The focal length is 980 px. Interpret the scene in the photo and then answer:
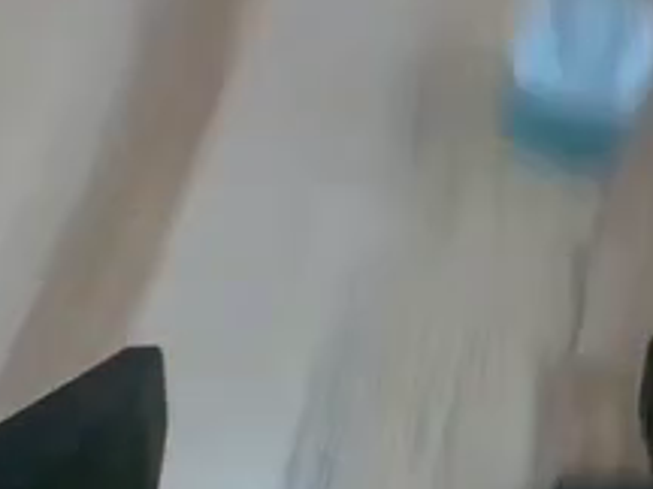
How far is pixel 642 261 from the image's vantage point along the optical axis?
22.6cm

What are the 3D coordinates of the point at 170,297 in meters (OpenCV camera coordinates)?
(-0.037, 0.012, 0.235)

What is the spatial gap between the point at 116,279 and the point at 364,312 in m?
0.06

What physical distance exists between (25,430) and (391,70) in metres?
0.18

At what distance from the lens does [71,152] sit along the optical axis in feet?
0.83

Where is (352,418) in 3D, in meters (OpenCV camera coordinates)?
(0.006, 0.039, 0.220)

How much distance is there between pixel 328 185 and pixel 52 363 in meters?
0.08

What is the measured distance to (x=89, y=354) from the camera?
0.23 m

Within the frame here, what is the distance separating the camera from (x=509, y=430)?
216 mm

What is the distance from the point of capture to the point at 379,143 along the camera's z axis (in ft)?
0.80

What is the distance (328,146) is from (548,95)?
6.0 cm

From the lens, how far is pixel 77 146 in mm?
254

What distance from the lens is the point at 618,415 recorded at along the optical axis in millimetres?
214

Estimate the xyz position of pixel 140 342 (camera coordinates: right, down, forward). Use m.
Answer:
(-0.044, 0.023, 0.232)

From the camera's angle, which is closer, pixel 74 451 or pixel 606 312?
pixel 74 451

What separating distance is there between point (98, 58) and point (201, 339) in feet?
0.28

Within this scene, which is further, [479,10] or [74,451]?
[479,10]

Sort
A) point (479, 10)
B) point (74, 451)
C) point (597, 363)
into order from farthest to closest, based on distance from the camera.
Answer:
point (479, 10)
point (597, 363)
point (74, 451)

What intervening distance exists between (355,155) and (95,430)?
0.17 m

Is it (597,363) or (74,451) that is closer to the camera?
(74,451)

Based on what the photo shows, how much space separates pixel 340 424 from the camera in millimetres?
220

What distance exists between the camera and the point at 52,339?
0.770 ft

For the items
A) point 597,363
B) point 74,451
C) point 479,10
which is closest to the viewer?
point 74,451
